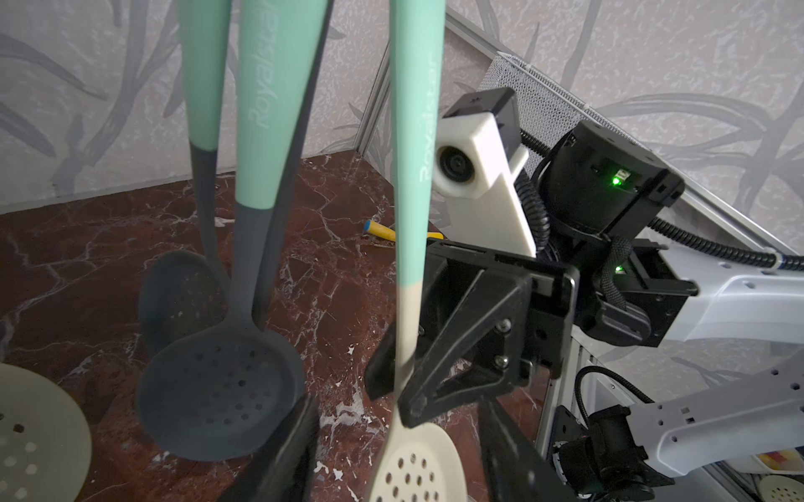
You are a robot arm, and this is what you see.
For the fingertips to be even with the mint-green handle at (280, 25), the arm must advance 19 mm.
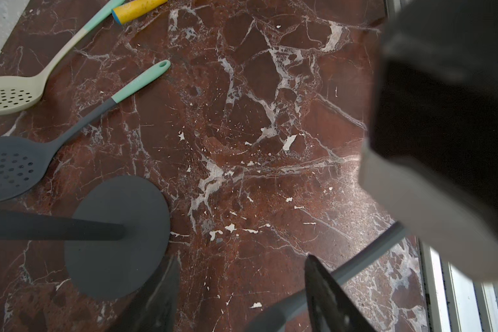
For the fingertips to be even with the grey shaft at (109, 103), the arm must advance 269 mm.
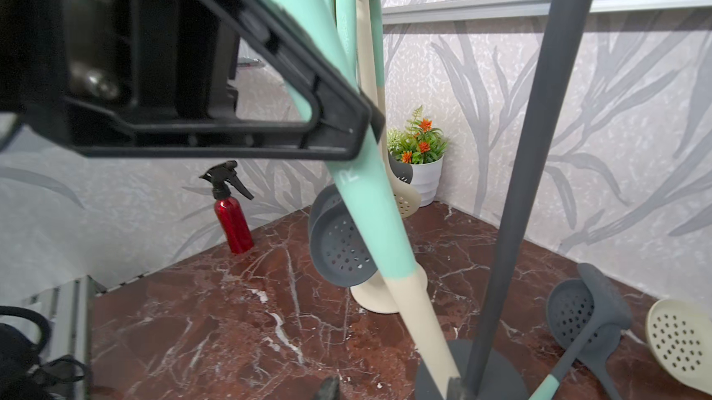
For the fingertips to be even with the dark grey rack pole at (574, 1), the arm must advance 113 mm.
